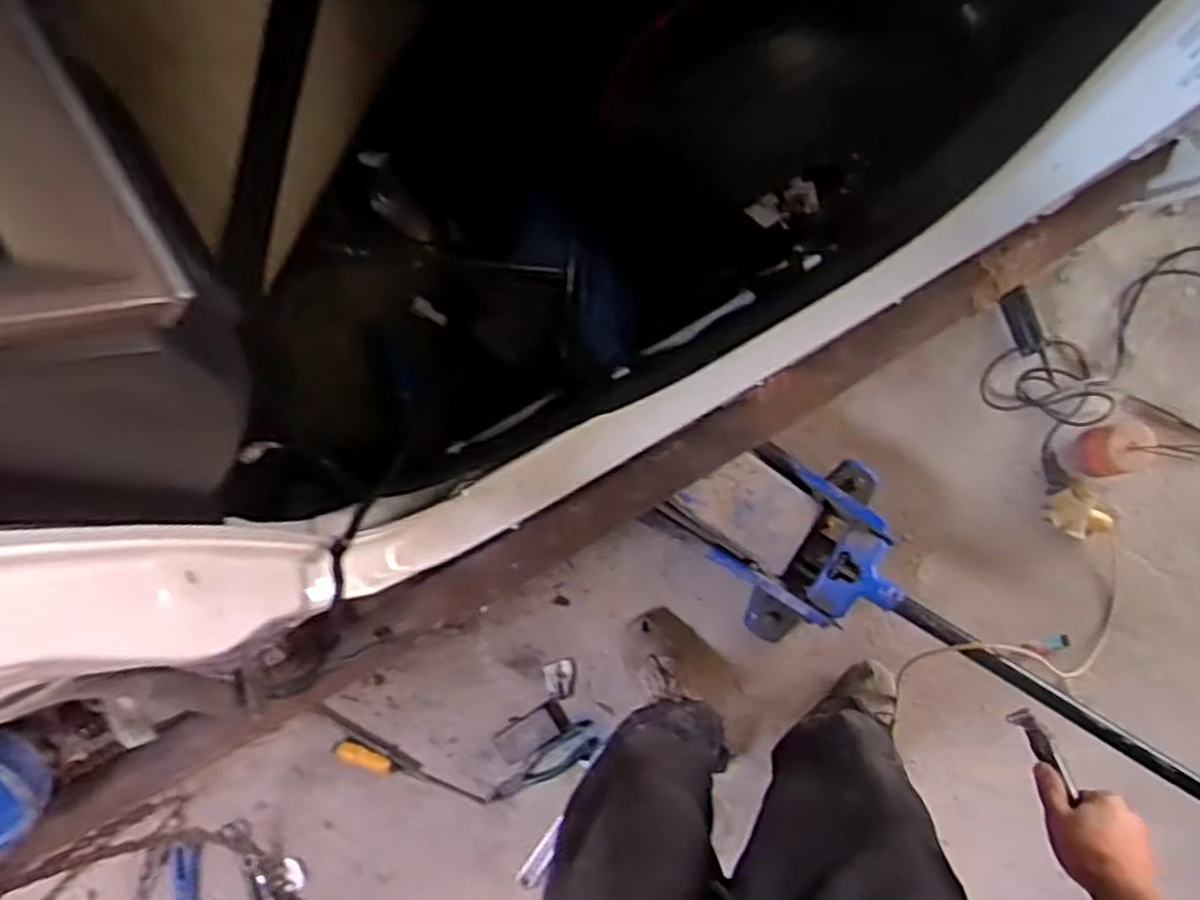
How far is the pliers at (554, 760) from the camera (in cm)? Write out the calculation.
Opposite edges: (491, 800), (602, 730)
True span across the view ~ 22.3 cm
Apparent span = sqrt((602 - 491)**2 + (800 - 730)**2) = 131 px
Focal length ~ 810 px
Depth = focal length * true span / apparent span = 810 * 22.3 / 131 = 137.9 cm
